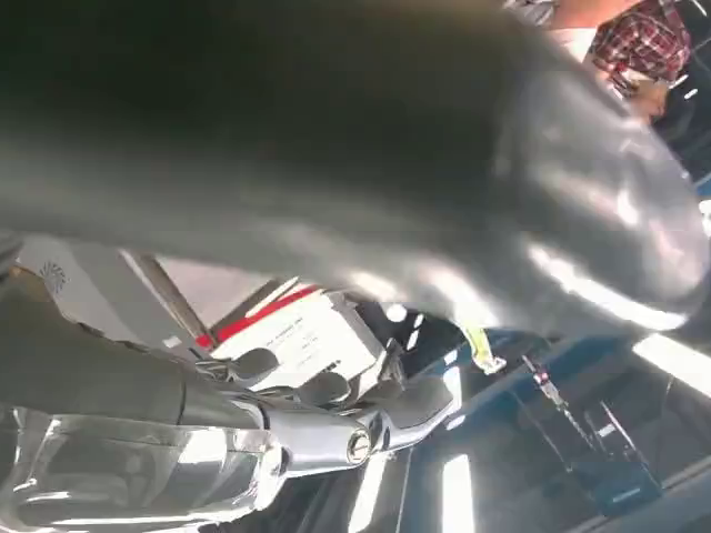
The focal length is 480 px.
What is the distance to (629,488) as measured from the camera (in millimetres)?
1868

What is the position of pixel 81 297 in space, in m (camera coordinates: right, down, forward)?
(-0.760, 0.085, 1.299)

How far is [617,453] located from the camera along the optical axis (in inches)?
76.04

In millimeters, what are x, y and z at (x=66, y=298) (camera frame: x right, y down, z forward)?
(-811, 89, 1309)

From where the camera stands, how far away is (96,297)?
1.288 m

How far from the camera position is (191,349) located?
4.581 feet

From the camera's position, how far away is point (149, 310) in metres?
1.386

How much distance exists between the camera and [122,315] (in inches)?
50.98

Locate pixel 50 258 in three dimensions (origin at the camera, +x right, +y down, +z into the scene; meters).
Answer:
(-0.843, -0.023, 1.291)

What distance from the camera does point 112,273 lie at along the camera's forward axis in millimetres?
1380

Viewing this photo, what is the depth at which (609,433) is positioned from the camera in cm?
197.6

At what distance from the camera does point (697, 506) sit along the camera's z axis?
1925mm
